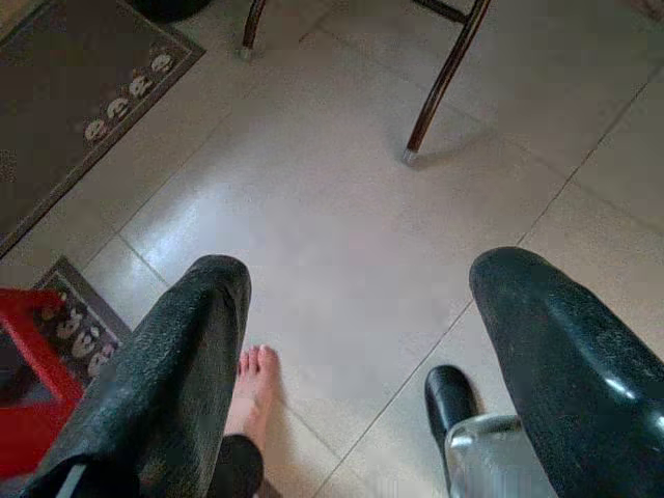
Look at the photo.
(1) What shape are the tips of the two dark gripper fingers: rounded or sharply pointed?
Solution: Rounded
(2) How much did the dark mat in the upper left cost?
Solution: Can't tell from the photo
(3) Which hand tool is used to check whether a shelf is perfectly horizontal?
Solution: A spirit level
(4) please estimate depth for the spot at x=446, y=344
Measure in mm. Answer in JSON.
Solution: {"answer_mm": 616}
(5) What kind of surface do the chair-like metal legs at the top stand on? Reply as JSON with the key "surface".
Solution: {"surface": "tiled floor"}
(6) Please verify whether the lens is less than 420 mm from the tiled floor seen at x=342, y=208. Answer in JSON.
Solution: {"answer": false}
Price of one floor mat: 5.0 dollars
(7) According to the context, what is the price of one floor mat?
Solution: 5.0 dollars
